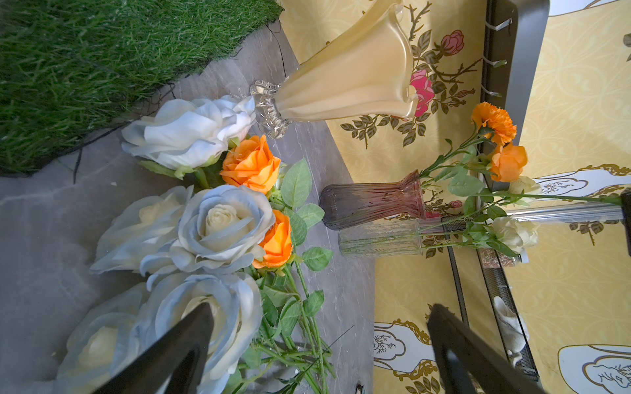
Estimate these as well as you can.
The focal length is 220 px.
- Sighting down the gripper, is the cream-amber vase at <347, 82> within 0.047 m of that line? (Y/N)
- N.
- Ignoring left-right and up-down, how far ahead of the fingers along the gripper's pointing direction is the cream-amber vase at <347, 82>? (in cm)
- I'd say 24.4 cm.
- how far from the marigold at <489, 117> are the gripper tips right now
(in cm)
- Around 40.5 cm, I'd say.
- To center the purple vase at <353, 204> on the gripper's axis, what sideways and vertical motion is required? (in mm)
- It's 81 mm to the right and 154 mm down.
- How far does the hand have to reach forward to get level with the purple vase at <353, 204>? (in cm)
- About 35.7 cm, forward only.
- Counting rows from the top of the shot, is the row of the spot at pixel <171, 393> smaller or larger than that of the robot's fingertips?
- The row number is larger for the spot at pixel <171, 393>.
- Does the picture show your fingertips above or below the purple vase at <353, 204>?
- In the picture, the fingertips are below the purple vase at <353, 204>.
